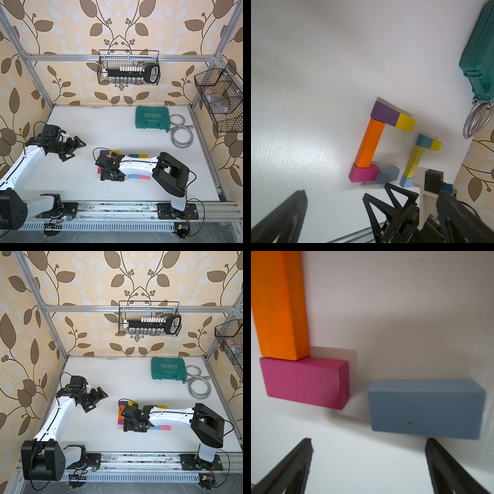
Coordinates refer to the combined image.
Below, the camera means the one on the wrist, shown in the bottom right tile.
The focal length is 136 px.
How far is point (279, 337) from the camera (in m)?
0.087
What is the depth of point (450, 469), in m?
0.072
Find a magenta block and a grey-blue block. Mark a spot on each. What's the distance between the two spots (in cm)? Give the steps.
Magenta block: at (303, 382), depth ≈ 9.2 cm
Grey-blue block: at (425, 408), depth ≈ 7.6 cm
Difference in the image plane ≈ 7.7 cm
Depth difference = 9.2 − 7.6 = 1.6 cm
Straight-line distance = √(difference in the image plane² + depth difference²) = √(7.7² + 1.6²) = 7.9 cm
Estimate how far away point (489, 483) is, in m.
0.097
